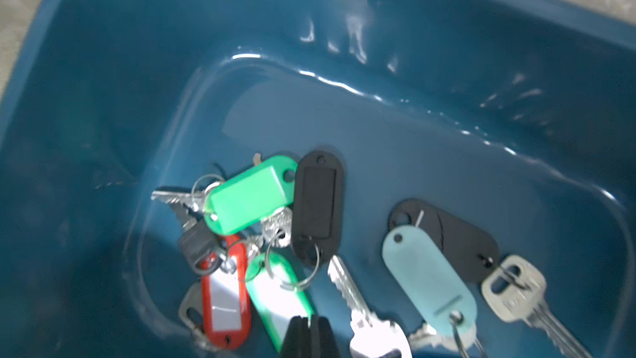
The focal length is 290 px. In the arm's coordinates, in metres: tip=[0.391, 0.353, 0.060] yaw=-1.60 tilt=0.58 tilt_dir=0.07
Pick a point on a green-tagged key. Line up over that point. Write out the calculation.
Green-tagged key: at (246, 199)
Where the gripper would land: (315, 300)
Offset right in the image ≈ -0.030 m
Offset up in the image ≈ 0.043 m
Image right, in the arm's axes = (cos(yaw), sin(yaw)) = (cos(-1.60), sin(-1.60)) = (-0.029, -1.000)
Image up, in the arm's axes = (-sin(yaw), cos(yaw)) = (1.000, -0.029)
Move = offset right × image right + offset up × image up = -0.030 × (-0.029, -1.000) + 0.043 × (1.000, -0.029) = (0.044, 0.029) m
New position = tip + move = (0.391, 0.353) + (0.044, 0.029) = (0.435, 0.382) m
Distance to move = √(0.044² + 0.029²) = 0.053 m
Lined up already (within 0.02 m)? 0.053 ≥ 0.02, so no
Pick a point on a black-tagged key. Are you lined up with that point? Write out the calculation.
Black-tagged key: at (469, 247)
Where the gripper would land: (315, 300)
Offset right in the image ≈ 0.067 m
Offset up in the image ≈ 0.024 m
Image right, in the arm's axes = (cos(yaw), sin(yaw)) = (cos(-1.60), sin(-1.60)) = (-0.029, -1.000)
Image up, in the arm's axes = (-sin(yaw), cos(yaw)) = (1.000, -0.029)
Move = offset right × image right + offset up × image up = 0.067 × (-0.029, -1.000) + 0.024 × (1.000, -0.029) = (0.022, -0.068) m
New position = tip + move = (0.391, 0.353) + (0.022, -0.068) = (0.413, 0.285) m
Distance to move = √(0.022² + (-0.068)²) = 0.071 m
Lined up (within 0.02 m)? 0.071 ≥ 0.02, so no
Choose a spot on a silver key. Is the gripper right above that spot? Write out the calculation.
Silver key: at (518, 303)
Where the gripper would land: (315, 300)
Offset right in the image ≈ 0.086 m
Offset up in the image ≈ 0.003 m
Image right, in the arm's axes = (cos(yaw), sin(yaw)) = (cos(-1.60), sin(-1.60)) = (-0.029, -1.000)
Image up, in the arm's axes = (-sin(yaw), cos(yaw)) = (1.000, -0.029)
Move = offset right × image right + offset up × image up = 0.086 × (-0.029, -1.000) + 0.003 × (1.000, -0.029) = (0.001, -0.086) m
New position = tip + move = (0.391, 0.353) + (0.001, -0.086) = (0.392, 0.267) m
Distance to move = √(0.001² + (-0.086)²) = 0.086 m
Lined up (within 0.02 m)? 0.086 ≥ 0.02, so no
